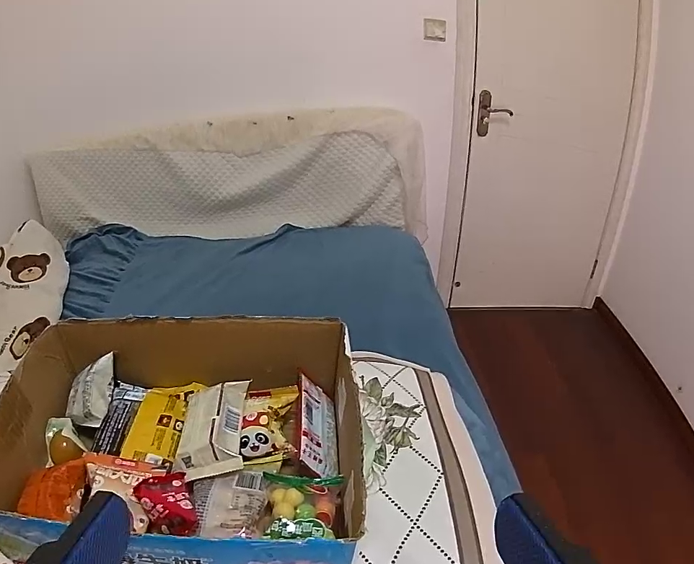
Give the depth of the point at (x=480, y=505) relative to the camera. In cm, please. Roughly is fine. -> 37 centimetres.
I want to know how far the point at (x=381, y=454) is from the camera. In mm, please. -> 441 millimetres.
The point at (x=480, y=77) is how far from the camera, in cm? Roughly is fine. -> 160 centimetres.
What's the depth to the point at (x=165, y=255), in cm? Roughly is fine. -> 156 centimetres.
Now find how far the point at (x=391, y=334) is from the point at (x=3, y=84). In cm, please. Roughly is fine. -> 180 centimetres.
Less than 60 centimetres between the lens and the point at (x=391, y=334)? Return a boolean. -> False
